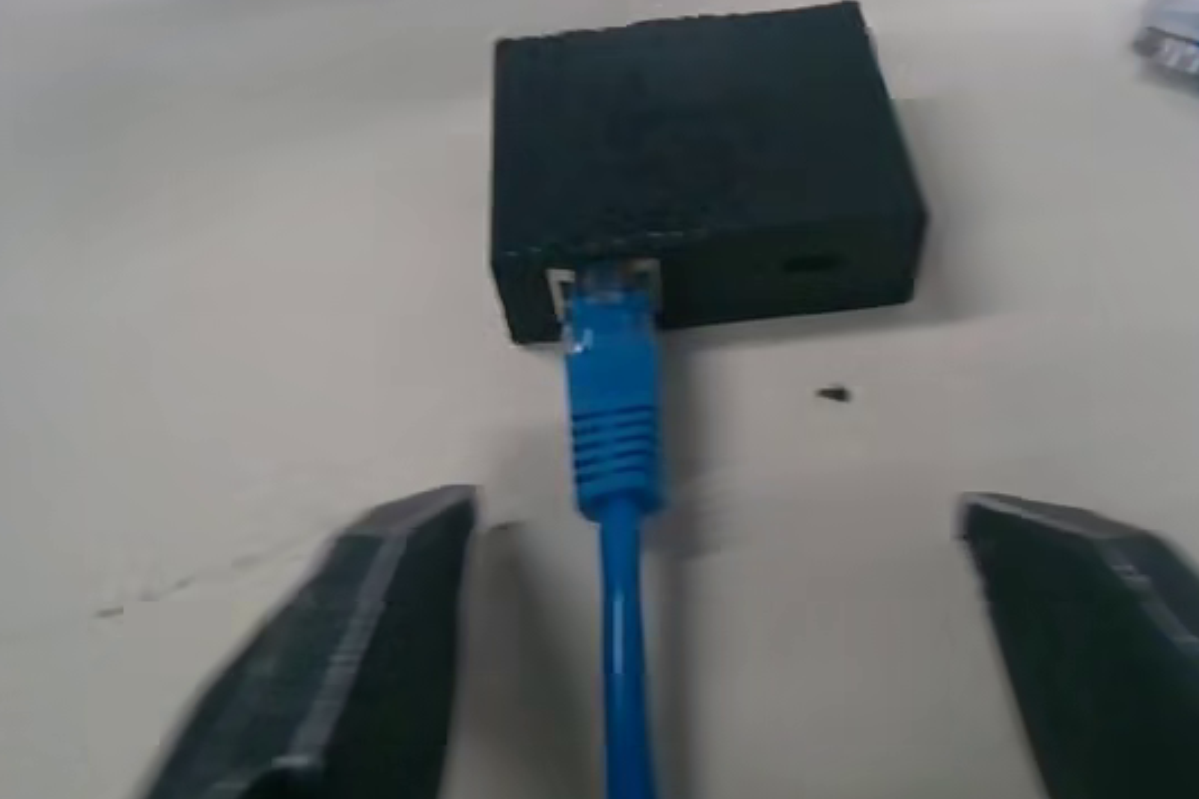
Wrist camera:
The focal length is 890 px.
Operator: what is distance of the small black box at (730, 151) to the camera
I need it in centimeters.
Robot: The small black box at (730, 151) sits about 11.5 centimeters away.
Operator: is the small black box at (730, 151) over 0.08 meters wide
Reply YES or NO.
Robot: NO
